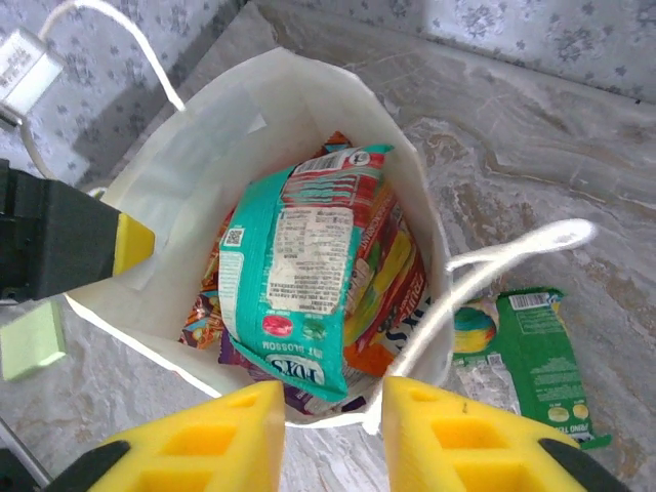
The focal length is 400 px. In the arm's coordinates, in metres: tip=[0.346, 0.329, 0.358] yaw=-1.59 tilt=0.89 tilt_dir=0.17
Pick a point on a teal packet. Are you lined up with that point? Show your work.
Teal packet: pixel (290, 241)
Spot straight below the gripper: (411, 419)
Offset right in the picture ≈ -0.045 m
Offset up in the picture ≈ 0.090 m
Picture right, in the arm's axes = (cos(yaw), sin(yaw)) = (cos(-1.59), sin(-1.59)) = (-0.019, -1.000)
Picture up, in the arm's axes = (-sin(yaw), cos(yaw)) = (1.000, -0.019)
Move = offset right × picture right + offset up × picture up = -0.045 × (-0.019, -1.000) + 0.090 × (1.000, -0.019) = (0.091, 0.043) m
Goal = tip + move = (0.346, 0.329) + (0.091, 0.043) = (0.437, 0.372) m
Length of the move = √(0.091² + 0.043²) = 0.101 m
Lined up (within 0.02 m)? 0.101 ≥ 0.02, so no
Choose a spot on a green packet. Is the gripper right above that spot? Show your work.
Green packet: pixel (514, 358)
Spot straight below the gripper: (411, 419)
Offset right in the picture ≈ 0.097 m
Offset up in the picture ≈ 0.046 m
Picture right, in the arm's axes = (cos(yaw), sin(yaw)) = (cos(-1.59), sin(-1.59)) = (-0.019, -1.000)
Picture up, in the arm's axes = (-sin(yaw), cos(yaw)) = (1.000, -0.019)
Move = offset right × picture right + offset up × picture up = 0.097 × (-0.019, -1.000) + 0.046 × (1.000, -0.019) = (0.044, -0.098) m
Goal = tip + move = (0.346, 0.329) + (0.044, -0.098) = (0.390, 0.231) m
Length of the move = √(0.044² + (-0.098)²) = 0.107 m
Lined up (within 0.02 m)? 0.107 ≥ 0.02, so no
